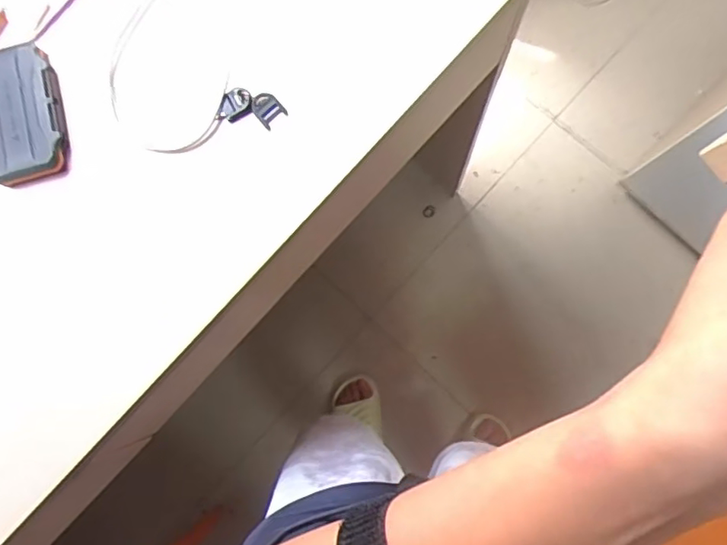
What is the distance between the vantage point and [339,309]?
4.144ft

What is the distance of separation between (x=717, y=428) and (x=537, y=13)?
1.333 metres

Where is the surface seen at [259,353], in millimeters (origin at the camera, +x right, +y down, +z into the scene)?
(-220, 171, 1206)

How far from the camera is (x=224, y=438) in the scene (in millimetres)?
1154

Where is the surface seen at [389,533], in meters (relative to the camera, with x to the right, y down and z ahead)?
(0.009, 0.093, 0.206)

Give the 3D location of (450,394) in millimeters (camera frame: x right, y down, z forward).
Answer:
(183, 259, 1230)

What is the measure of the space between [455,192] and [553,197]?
20.3 centimetres

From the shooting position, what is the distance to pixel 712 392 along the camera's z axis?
0.167 meters

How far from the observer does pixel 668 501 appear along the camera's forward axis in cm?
17.7

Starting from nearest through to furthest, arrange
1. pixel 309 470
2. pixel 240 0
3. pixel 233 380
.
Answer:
pixel 240 0, pixel 309 470, pixel 233 380

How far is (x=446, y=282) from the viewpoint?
1271 millimetres

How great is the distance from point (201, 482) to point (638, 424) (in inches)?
47.10

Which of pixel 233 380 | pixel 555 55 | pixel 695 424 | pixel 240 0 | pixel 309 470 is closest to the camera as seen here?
pixel 695 424

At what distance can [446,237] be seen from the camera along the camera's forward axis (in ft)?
4.194

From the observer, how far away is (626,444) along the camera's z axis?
17.8 centimetres

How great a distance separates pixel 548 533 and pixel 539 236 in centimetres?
110.3

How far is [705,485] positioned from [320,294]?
109.9cm

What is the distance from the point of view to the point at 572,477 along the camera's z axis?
0.184m

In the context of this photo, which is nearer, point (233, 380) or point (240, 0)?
point (240, 0)

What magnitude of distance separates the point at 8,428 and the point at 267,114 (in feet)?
1.328

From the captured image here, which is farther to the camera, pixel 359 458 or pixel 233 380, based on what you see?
pixel 233 380

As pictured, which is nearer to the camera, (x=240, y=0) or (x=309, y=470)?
(x=240, y=0)

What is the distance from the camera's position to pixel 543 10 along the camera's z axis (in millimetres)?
1317
